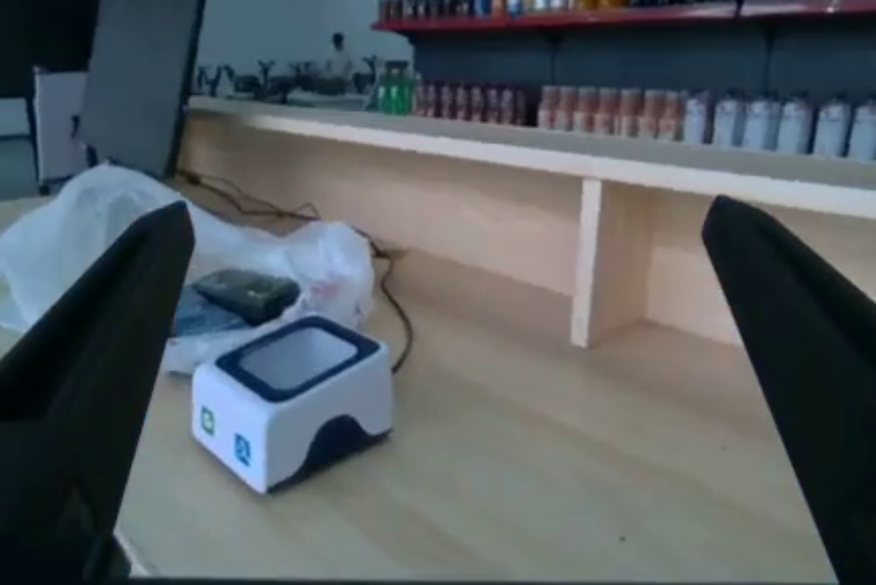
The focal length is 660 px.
Input: Please estimate how far the white scanner at pixel (290, 401) lies from the desk at pixel (569, 472). Give it in cm. Roughly is fine.
Output: 19 centimeters.
Input: Does the white scanner at pixel (290, 401) have a width larger than 10 centimeters? True or false?
Output: True.
Input: Work out how far the dark bottle at pixel (241, 296) is from the camera's viewpoint. Give it in cm. Roughly is fine.
Output: 66 centimeters.
Input: How far away from the viewer does the white scanner at pixel (290, 401) sit (cm)? Roughly is fine.
Output: 41 centimeters.
Input: Distance of the desk at pixel (569, 472) from the lens (cm)? Roughly is fine.
Output: 43 centimeters.
